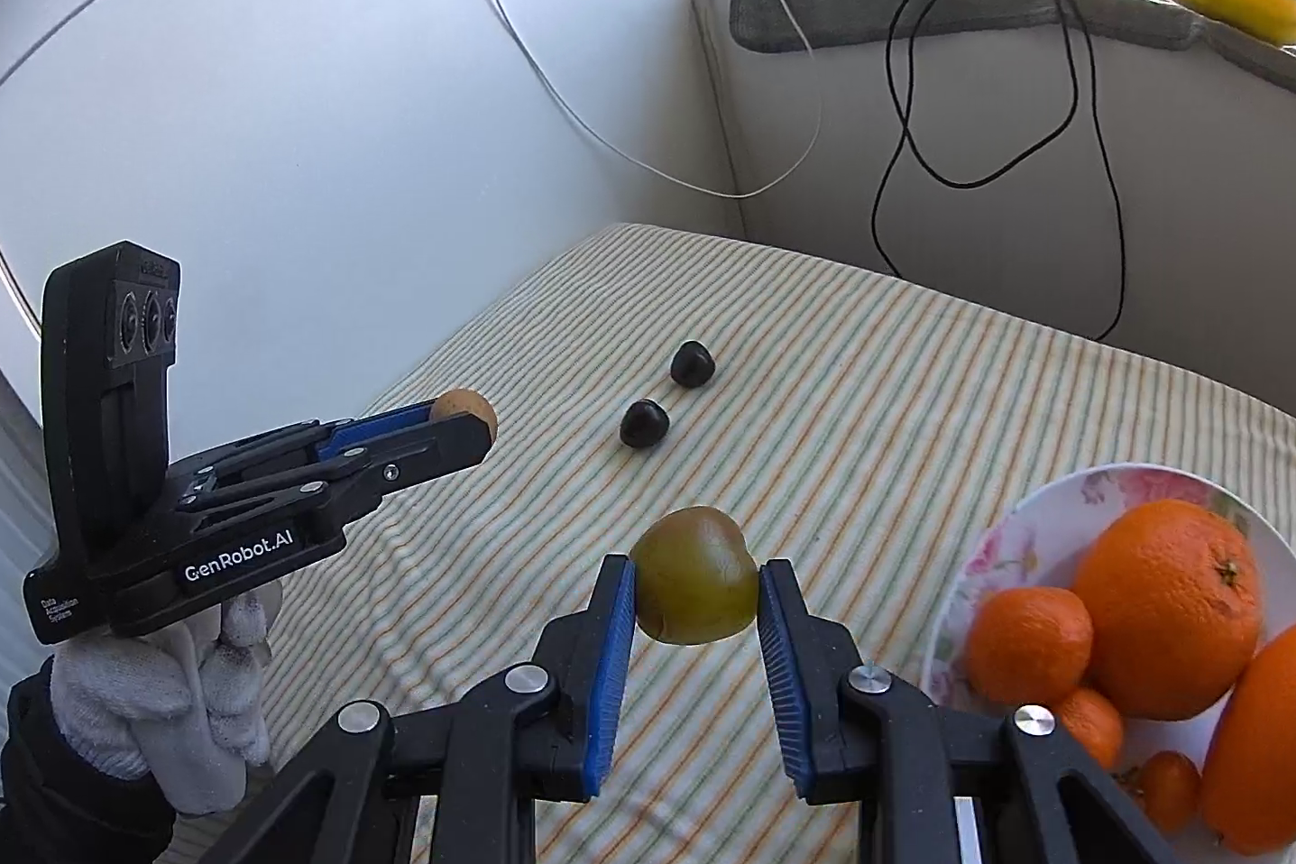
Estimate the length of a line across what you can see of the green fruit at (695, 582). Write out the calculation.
Real size ≈ 3.0 cm
Opposite edges: (688, 508), (702, 643)
Apparent size = √((702 - 688)² + (643 - 508)²) = 136 px
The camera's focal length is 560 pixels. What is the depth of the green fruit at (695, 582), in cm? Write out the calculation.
Distance from the camera = focal length · real size / apparent size = 560 · 3.0 / 136 = 12.4 cm
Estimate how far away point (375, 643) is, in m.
0.218
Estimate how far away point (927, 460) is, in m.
0.228
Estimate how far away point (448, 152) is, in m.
0.347
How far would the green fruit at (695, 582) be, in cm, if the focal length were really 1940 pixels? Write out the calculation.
Distance from the camera = focal length · real size / apparent size = 1940 · 3.0 / 136 = 42.8 cm
